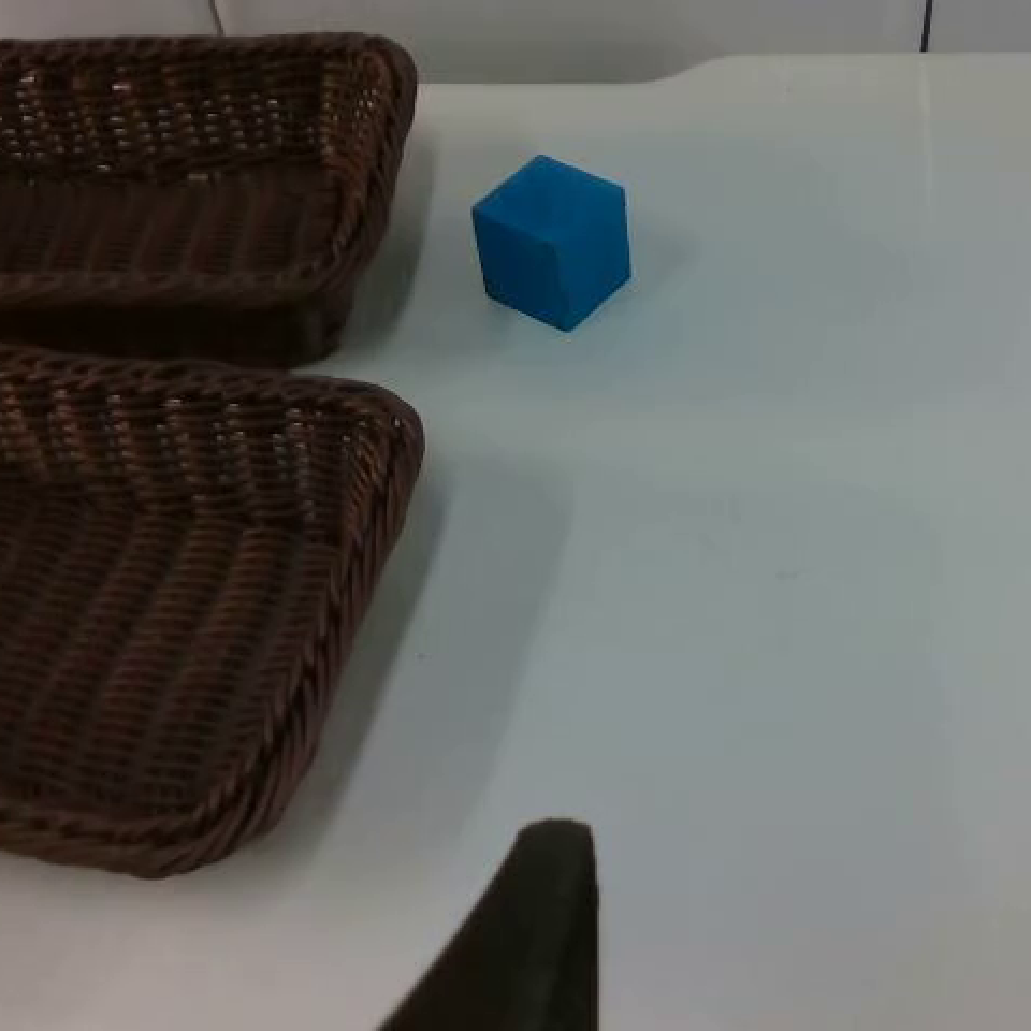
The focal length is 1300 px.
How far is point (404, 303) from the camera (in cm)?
60.6
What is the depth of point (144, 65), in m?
0.631
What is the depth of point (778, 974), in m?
0.391
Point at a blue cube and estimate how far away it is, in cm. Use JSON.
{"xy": [550, 239], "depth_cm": 55.2}
